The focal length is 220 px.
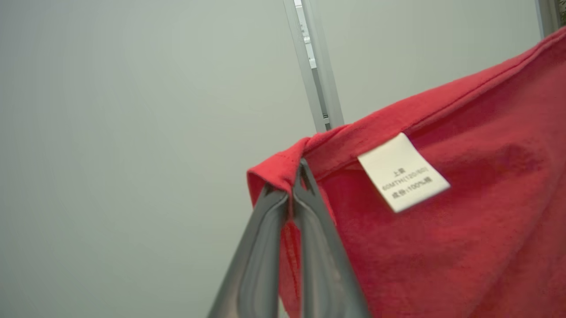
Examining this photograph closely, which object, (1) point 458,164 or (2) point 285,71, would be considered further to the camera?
(2) point 285,71

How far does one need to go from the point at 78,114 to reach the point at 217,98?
0.911 ft

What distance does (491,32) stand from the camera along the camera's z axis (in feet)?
1.589

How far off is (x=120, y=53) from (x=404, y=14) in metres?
0.616

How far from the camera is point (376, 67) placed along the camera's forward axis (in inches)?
19.71

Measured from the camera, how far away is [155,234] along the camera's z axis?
0.472m

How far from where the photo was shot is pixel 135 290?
0.474m

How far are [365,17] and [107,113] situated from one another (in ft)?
1.924

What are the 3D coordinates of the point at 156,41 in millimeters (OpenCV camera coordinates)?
(-260, -224, 427)

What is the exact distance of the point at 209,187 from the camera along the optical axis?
0.486 meters

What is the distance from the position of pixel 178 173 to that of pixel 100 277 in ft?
0.967

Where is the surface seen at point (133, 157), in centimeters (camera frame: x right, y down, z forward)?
(-31.5, 1.2, 44.1)

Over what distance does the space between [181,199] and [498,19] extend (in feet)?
2.768

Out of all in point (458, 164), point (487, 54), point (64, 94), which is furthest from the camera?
point (487, 54)

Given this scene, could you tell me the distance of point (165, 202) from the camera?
1.536 ft

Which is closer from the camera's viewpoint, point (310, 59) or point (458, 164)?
point (458, 164)

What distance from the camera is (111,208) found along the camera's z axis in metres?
0.443

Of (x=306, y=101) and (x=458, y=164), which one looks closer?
(x=458, y=164)

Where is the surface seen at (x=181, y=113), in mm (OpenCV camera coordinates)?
(-220, -80, 454)

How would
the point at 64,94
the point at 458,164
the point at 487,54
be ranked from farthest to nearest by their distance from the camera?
1. the point at 487,54
2. the point at 64,94
3. the point at 458,164

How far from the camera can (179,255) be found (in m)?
0.488

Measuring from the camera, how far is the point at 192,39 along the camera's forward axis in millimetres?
440

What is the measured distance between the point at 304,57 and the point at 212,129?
0.858 ft
